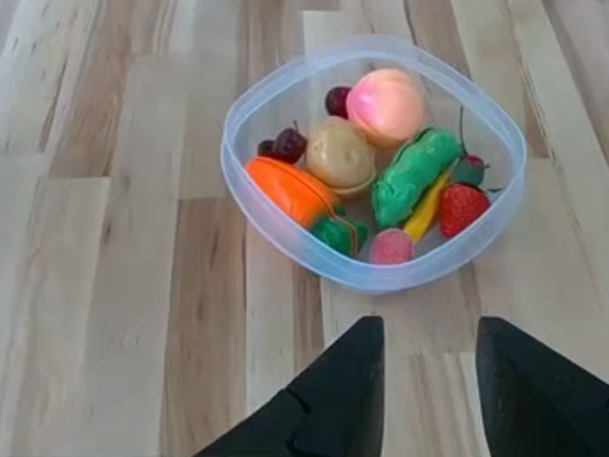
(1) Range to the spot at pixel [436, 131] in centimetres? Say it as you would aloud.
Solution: thirty-eight centimetres
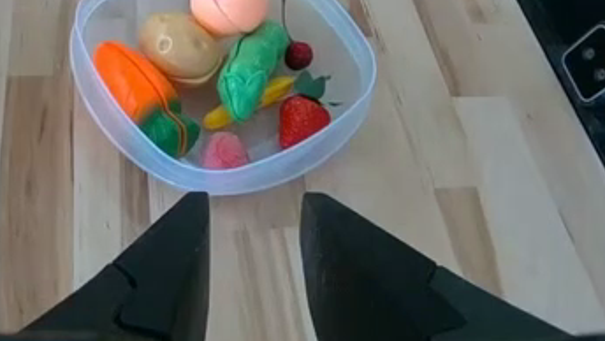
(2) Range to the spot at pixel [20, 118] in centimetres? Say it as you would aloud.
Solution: thirty-four centimetres
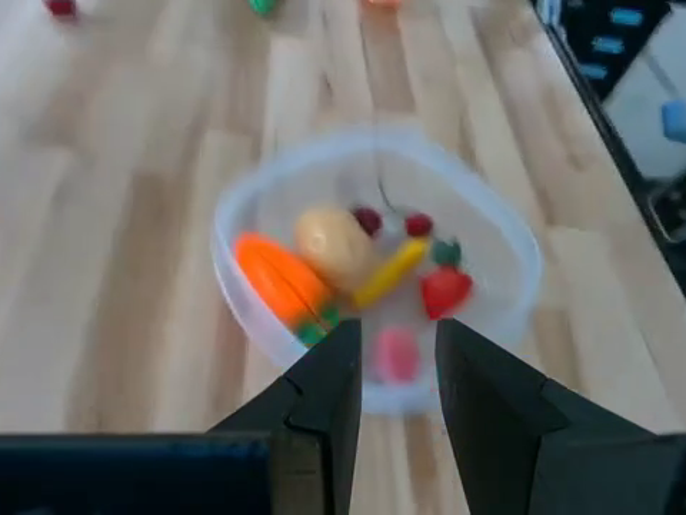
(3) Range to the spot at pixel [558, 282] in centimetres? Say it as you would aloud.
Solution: thirty-three centimetres
